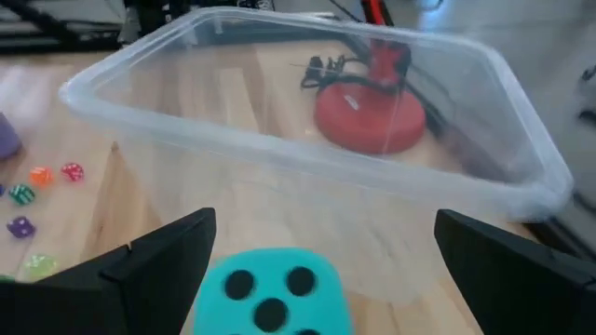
closer to viewer the cyan die at pixel <270, 294> vs the tub at pixel <308, 158>: The tub
Euclidean distance the cyan die at pixel <270, 294> to the tub at pixel <308, 158>: 3 inches
camera depth of the spot at <121, 109>: 6 inches
distance from camera to the spot at <271, 147>: 5 inches
the spot at <468, 101> depth beyond the spot at <454, 250>: 6 inches
distance between the spot at <368, 41> and the spot at <529, 27>: 179 inches
the spot at <340, 123> range from camera: 13 inches
